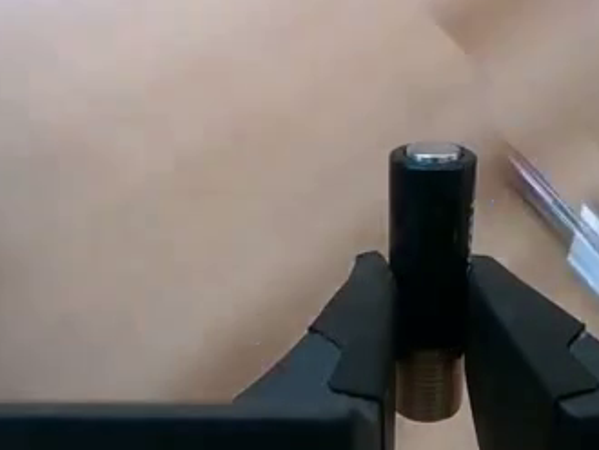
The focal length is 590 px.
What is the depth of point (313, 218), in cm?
29.7
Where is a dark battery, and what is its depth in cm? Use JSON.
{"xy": [431, 240], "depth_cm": 9.1}
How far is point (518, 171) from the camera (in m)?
0.34
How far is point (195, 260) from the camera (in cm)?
27.5
